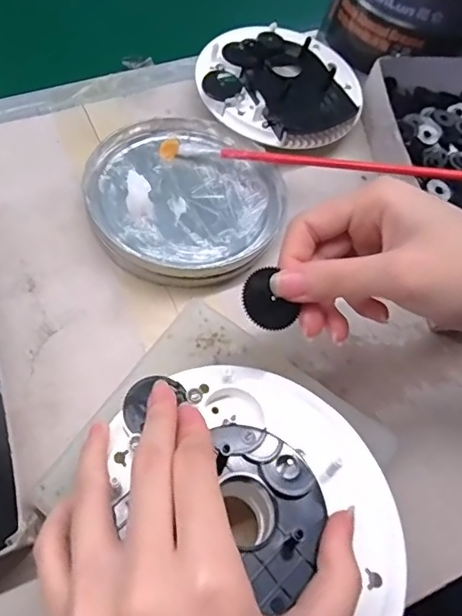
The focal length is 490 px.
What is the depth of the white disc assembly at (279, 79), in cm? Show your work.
Endpoints: (196, 86), (361, 86)
Physical size ≈ 12.4 cm
Apparent size = 361 - 196 = 165 px
Distance = focal length × physical size / apparent size = 490 × 12.4 / 165 = 36.8 cm
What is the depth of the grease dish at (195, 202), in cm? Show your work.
Endpoints: (84, 202), (285, 202)
Physical size ≈ 13.4 cm
Apparent size = 285 - 84 = 201 px
Distance = focal length × physical size / apparent size = 490 × 13.4 / 201 = 32.7 cm
